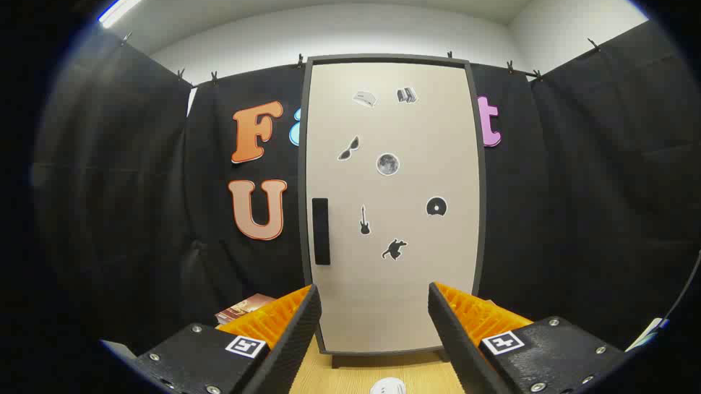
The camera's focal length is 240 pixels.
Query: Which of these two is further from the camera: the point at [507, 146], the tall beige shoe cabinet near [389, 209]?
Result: The point at [507, 146].
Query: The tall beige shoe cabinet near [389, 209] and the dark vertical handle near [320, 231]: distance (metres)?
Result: ~0.135m.
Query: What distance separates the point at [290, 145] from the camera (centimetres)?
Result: ~99.2cm.
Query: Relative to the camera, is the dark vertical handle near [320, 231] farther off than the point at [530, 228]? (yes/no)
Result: No.
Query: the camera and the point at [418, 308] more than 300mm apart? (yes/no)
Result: Yes.
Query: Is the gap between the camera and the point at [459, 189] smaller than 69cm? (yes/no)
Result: Yes.
